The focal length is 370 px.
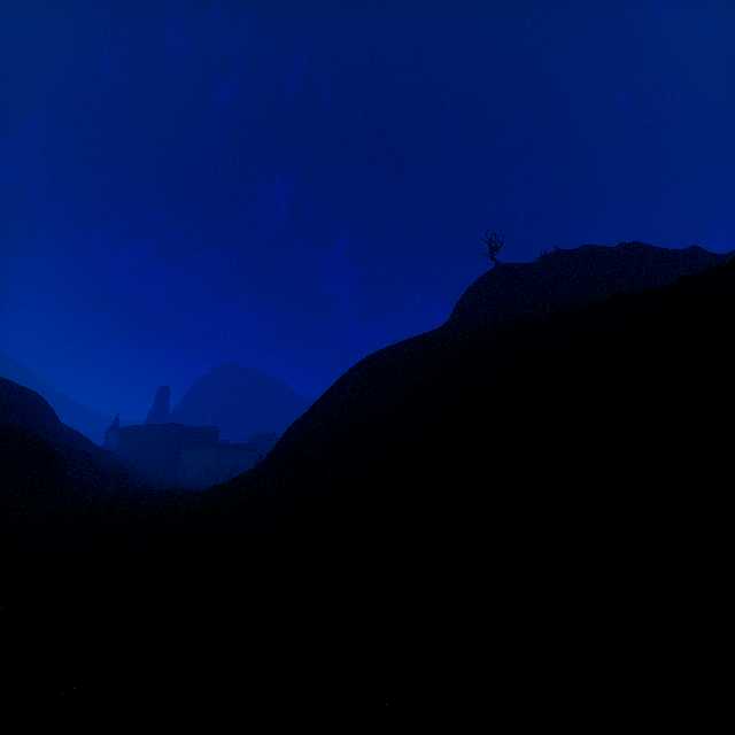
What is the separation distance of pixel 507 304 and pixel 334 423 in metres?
17.3

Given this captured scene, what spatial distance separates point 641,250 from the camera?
30297mm

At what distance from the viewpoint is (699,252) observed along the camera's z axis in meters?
30.5

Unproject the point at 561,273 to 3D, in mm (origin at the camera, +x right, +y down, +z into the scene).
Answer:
(15336, -7418, 29125)

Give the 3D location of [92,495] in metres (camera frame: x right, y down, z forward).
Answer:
(-14.58, 6.79, 19.48)

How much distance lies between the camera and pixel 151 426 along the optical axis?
246 ft

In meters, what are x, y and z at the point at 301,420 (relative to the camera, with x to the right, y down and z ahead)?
(-4.24, 3.43, 23.59)

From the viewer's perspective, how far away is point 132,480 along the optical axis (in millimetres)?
36625

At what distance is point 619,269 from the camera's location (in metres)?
28.2

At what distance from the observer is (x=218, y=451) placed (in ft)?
223

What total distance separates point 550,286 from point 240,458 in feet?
210

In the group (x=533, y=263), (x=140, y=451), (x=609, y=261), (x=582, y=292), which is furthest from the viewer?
(x=140, y=451)

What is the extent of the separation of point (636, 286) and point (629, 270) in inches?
174

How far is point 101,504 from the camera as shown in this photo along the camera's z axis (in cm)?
1627

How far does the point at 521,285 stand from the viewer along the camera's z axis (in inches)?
1174

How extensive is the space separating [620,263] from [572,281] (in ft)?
15.6

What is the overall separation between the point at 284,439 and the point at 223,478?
174ft

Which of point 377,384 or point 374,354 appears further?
point 374,354

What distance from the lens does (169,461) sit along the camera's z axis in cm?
7138

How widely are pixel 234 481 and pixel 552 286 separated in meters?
25.9

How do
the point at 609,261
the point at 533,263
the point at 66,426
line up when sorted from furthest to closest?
the point at 66,426, the point at 533,263, the point at 609,261

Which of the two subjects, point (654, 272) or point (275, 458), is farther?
point (654, 272)

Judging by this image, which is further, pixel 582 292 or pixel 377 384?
pixel 582 292
